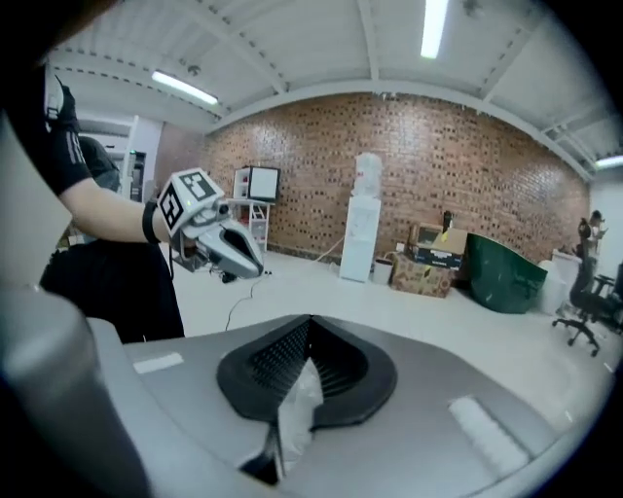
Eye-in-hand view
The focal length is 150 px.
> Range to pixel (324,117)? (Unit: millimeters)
1700 mm
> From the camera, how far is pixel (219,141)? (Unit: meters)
2.53 m
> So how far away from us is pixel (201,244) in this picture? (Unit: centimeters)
17 cm
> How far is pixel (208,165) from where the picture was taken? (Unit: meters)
2.76 m
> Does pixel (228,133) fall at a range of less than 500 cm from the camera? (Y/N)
Y
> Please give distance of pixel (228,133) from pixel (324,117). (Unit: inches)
83 in
